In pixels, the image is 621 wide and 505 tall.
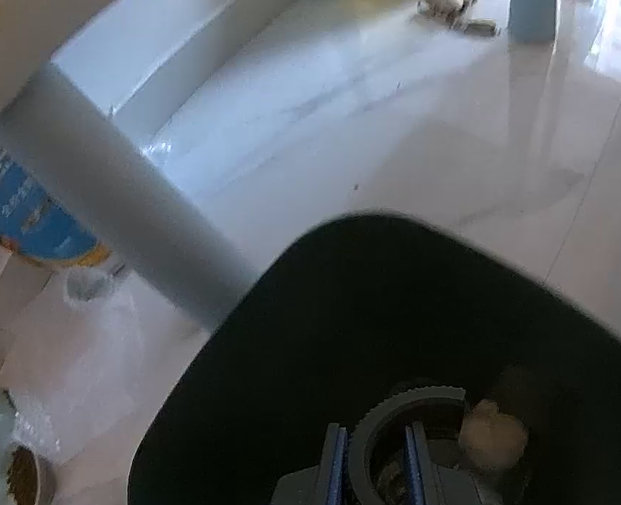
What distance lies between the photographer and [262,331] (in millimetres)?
234

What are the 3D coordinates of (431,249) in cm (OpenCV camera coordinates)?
(5.8, -0.2, 21.1)

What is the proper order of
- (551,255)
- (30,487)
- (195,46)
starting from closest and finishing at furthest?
(551,255)
(30,487)
(195,46)

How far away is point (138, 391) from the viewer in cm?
53.8

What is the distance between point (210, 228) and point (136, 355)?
0.347m

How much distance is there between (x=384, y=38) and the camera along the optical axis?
72.8cm

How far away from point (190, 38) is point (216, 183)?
12.84 inches

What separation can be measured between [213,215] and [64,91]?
463mm

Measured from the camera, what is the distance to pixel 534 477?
33.2cm

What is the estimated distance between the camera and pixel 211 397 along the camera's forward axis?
0.223 metres

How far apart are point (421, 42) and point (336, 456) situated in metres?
0.750

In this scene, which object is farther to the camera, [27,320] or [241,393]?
[27,320]

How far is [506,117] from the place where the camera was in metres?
0.571

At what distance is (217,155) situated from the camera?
70.0 centimetres

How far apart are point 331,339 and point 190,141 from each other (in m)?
0.564

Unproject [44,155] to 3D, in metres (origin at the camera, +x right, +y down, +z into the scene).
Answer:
(-0.128, -0.050, 0.183)

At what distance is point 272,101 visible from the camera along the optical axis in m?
0.723

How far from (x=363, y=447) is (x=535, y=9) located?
2.457ft

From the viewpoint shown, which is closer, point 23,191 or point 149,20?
point 23,191

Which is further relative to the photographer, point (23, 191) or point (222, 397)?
point (23, 191)

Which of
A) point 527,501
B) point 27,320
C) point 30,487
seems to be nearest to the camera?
point 527,501

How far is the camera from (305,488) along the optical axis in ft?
0.291

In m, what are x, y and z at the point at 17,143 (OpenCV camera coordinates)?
(-0.136, -0.055, 0.170)
